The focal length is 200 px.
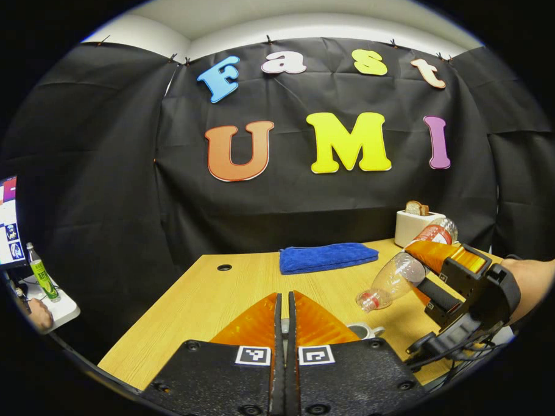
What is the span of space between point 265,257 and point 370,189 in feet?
1.679

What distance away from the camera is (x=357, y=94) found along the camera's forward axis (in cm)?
68.0

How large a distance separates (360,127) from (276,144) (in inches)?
14.24

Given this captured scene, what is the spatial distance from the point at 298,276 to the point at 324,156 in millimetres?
516

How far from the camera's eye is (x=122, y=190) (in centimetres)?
59.2

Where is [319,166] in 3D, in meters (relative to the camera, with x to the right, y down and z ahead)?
(0.163, -0.185, 0.734)

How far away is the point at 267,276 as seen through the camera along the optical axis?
21.81 inches

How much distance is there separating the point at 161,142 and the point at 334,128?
2.533 feet

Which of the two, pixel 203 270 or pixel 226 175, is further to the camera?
pixel 226 175

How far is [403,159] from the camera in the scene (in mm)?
679

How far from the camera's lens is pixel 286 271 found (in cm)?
56.1

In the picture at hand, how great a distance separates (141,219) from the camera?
0.667m

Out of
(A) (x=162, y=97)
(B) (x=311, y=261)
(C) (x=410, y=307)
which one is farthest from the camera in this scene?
(A) (x=162, y=97)

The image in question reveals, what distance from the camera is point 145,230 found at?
0.680 metres

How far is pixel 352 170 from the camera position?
0.719m

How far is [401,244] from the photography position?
2.127 feet

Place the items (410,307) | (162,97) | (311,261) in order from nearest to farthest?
(410,307) → (311,261) → (162,97)

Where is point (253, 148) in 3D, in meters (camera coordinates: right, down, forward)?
(-0.099, -0.278, 0.762)

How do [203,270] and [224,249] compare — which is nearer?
[203,270]

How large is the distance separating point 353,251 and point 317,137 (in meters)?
0.515

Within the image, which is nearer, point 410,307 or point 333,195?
point 410,307

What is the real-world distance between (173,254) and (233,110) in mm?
792

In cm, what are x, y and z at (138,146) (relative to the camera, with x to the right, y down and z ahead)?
(-61.1, -31.0, 65.3)
